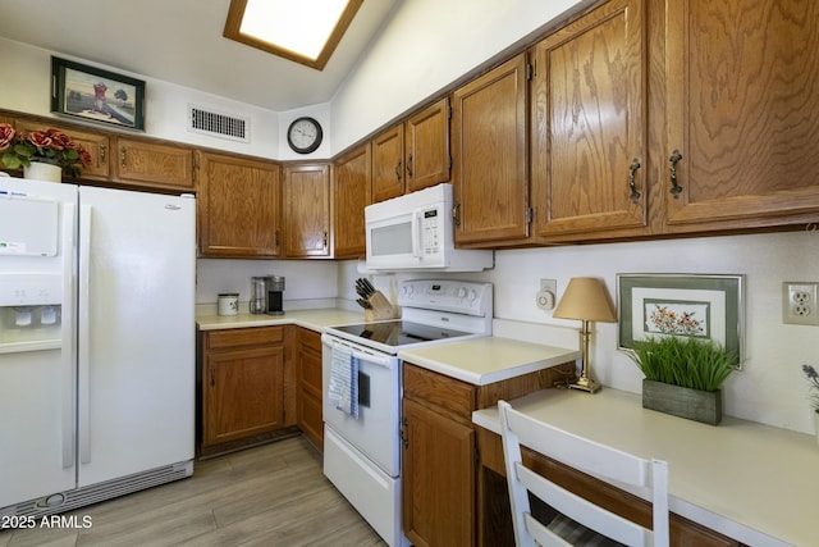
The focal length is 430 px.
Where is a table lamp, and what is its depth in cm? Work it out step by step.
Pixel: (588, 311)
Edge pixels: (585, 277), (586, 391)
Span in the image = sqrt((586 - 585)^2 + (391 - 277)^2) = 114 px
True span: about 45.3 cm
Depth = focal length * true span / span in the image = 430 * 45.3 / 114 = 170.9 cm
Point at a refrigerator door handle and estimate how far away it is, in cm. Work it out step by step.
Pixel: (68, 334)
Edge pixels: (65, 468), (68, 204)
Span in the image = sqrt((68 - 65)^2 + (468 - 204)^2) = 264 px
True span: about 128.3 cm
Depth = focal length * true span / span in the image = 430 * 128.3 / 264 = 209.0 cm
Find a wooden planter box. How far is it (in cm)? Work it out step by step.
Pixel: (683, 401)
Edge pixels: (643, 392), (721, 410)
Span in the image = sqrt((721 - 643)^2 + (410 - 392)^2) = 80 px
True span: about 26.6 cm
Depth = focal length * true span / span in the image = 430 * 26.6 / 80 = 143.0 cm
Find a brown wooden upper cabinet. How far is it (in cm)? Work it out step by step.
Pixel: (490, 156)
Edge pixels: (488, 246), (498, 67)
Span in the image = sqrt((498 - 488)^2 + (246 - 67)^2) = 179 px
True span: about 77.9 cm
Depth = focal length * true span / span in the image = 430 * 77.9 / 179 = 187.1 cm
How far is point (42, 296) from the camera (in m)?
2.058
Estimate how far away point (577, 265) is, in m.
1.893
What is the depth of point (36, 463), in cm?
208.5
